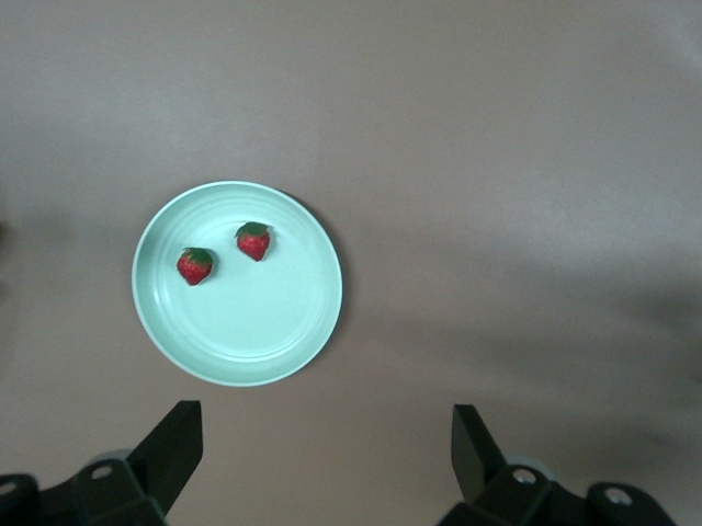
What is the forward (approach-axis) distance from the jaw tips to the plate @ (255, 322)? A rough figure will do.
~259 millimeters.

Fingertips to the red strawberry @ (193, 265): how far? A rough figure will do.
~276 millimeters.

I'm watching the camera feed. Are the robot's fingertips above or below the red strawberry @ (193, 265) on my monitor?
Below.

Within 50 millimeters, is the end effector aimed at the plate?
No.

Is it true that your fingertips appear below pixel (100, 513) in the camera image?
No.

